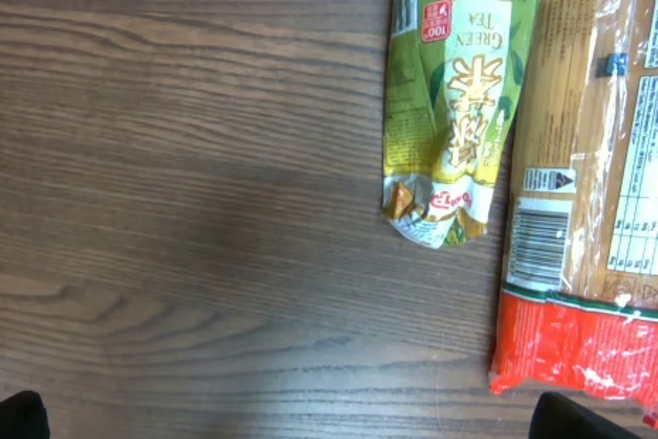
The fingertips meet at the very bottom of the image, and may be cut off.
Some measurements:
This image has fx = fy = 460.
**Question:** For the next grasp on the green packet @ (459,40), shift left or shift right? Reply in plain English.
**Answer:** Right!

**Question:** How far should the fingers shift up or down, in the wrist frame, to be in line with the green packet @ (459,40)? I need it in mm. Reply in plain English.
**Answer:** 70 mm up in the wrist view.

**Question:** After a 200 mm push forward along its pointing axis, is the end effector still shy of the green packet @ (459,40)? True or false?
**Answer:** False.

